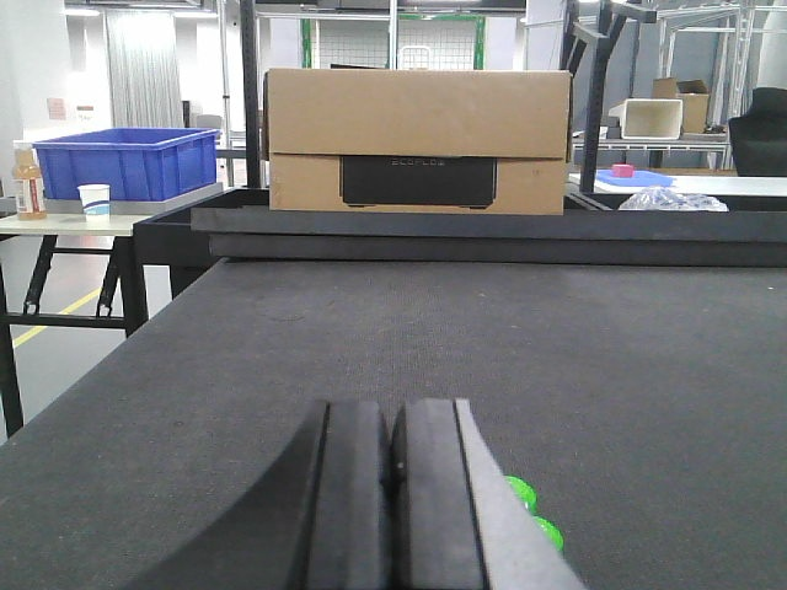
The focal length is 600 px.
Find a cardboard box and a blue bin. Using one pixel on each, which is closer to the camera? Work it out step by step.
Cardboard box: pixel (418, 135), depth ≈ 91.5 cm
Blue bin: pixel (124, 159), depth ≈ 146.4 cm
Compare the depths: 91.5 < 146.4
Answer: cardboard box
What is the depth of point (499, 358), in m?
0.60
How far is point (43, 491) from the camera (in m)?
0.39
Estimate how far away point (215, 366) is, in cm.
57.4
